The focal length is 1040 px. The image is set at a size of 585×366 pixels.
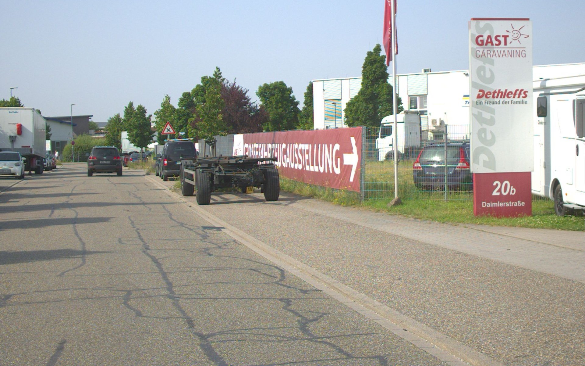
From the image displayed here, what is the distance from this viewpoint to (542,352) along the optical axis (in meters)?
8.04

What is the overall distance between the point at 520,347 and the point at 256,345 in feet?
7.07

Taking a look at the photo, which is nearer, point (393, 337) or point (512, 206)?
point (393, 337)

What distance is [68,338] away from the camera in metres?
9.10

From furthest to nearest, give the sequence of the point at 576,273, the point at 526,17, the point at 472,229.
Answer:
the point at 526,17 → the point at 472,229 → the point at 576,273

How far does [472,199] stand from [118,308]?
16043 mm

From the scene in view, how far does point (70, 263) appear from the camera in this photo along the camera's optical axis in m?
15.3

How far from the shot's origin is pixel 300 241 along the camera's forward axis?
722 inches

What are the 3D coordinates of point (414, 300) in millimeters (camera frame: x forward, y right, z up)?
(10874, 1288, -1258)

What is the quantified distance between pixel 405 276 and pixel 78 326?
15.8 feet

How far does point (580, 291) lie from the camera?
11.0 m

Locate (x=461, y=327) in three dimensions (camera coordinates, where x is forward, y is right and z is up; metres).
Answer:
(9.30, 1.52, -1.31)

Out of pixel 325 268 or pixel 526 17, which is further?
pixel 526 17

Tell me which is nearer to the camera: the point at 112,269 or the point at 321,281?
the point at 321,281

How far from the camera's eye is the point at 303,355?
821 cm

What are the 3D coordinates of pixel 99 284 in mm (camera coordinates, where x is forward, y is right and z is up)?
(12884, -2362, -1287)

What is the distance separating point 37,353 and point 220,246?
10.0m

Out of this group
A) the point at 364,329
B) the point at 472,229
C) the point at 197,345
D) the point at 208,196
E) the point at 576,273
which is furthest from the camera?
the point at 208,196

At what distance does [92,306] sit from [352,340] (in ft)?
10.8

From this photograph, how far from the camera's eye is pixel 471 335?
885 centimetres

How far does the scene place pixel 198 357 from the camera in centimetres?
813

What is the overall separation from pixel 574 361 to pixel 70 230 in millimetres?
15688

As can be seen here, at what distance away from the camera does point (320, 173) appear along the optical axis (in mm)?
32728
